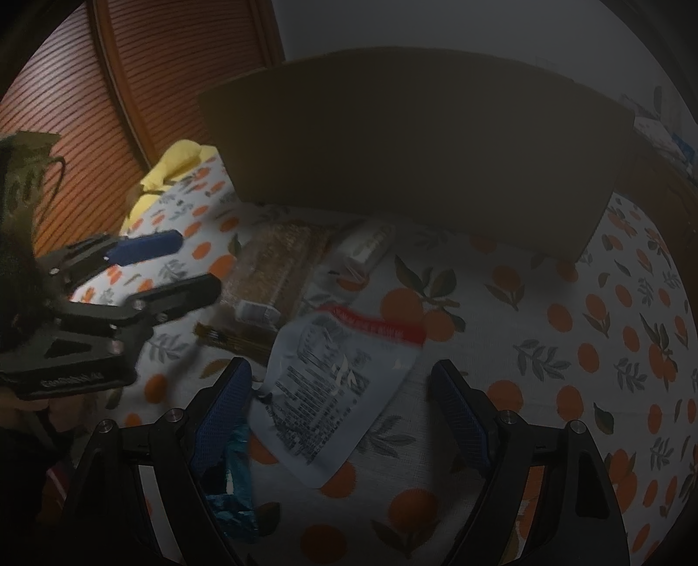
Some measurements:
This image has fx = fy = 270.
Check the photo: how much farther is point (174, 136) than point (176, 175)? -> 10.5cm more distance.
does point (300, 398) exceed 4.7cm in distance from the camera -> Yes.
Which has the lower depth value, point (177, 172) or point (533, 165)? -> I'd say point (533, 165).
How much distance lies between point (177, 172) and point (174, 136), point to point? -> About 25.9cm.
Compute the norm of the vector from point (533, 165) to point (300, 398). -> Approximately 16.7cm.
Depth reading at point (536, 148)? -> It's about 10.0cm away.
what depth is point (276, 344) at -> Somewhere near 11.7cm.
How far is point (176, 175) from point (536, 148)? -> Straight line: 68.2cm.
